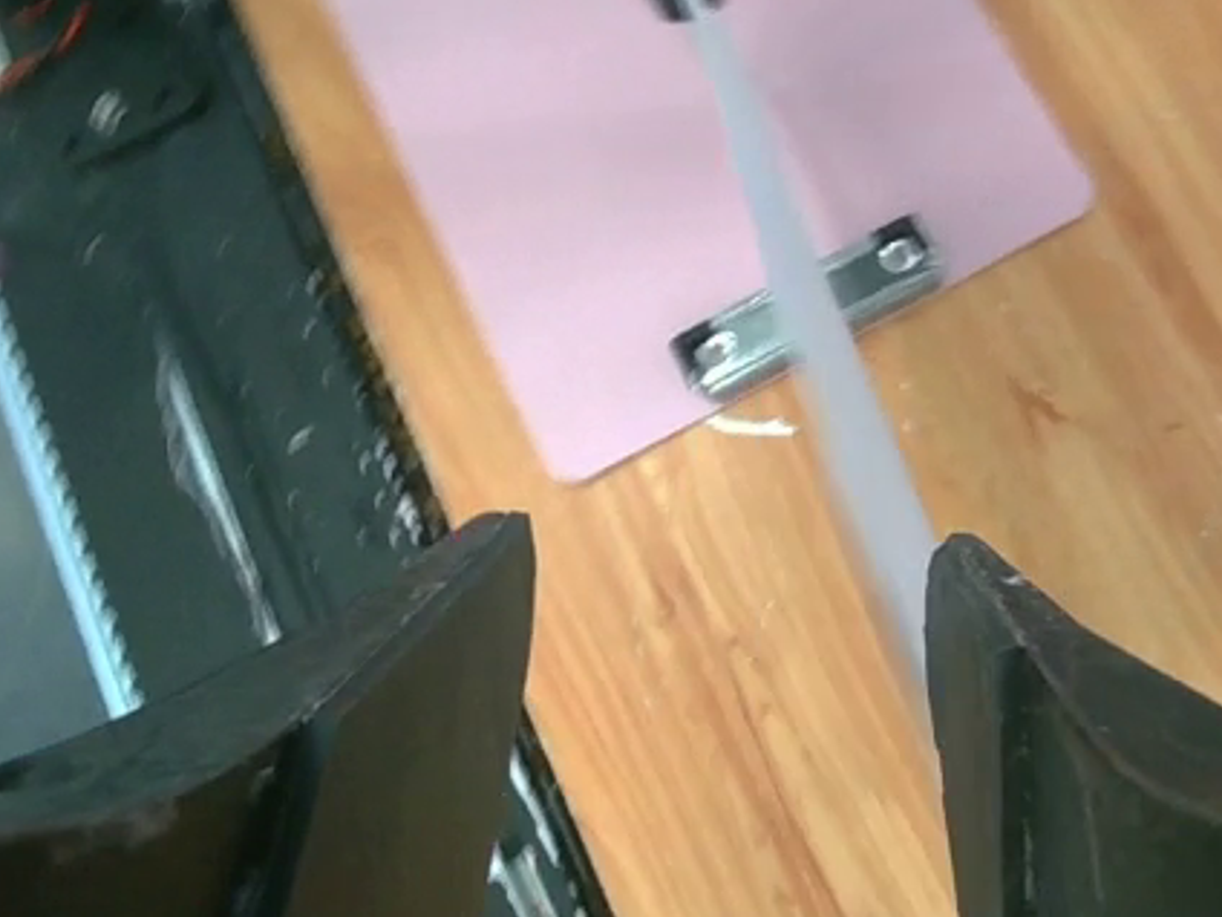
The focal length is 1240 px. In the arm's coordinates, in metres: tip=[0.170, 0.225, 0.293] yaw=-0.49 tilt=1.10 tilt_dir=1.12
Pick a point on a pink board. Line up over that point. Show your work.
Pink board: at (534, 79)
Where the gripper would land: (842, 633)
Offset right in the image ≈ -0.113 m
Offset up in the image ≈ 0.208 m
Image right, in the arm's axes = (cos(yaw), sin(yaw)) = (cos(-0.49), sin(-0.49)) = (0.882, -0.471)
Image up, in the arm's axes = (-sin(yaw), cos(yaw)) = (0.471, 0.882)
Move = offset right * image right + offset up * image up = -0.113 * (0.882, -0.471) + 0.208 * (0.471, 0.882) = (-0.002, 0.237) m
Target = tip + move = (0.170, 0.225) + (-0.002, 0.237) = (0.168, 0.462) m
Distance to move = sqrt((-0.002)^2 + 0.237^2) = 0.237 m
Lined up already (within 0.02 m)? 0.237 >= 0.02, so no
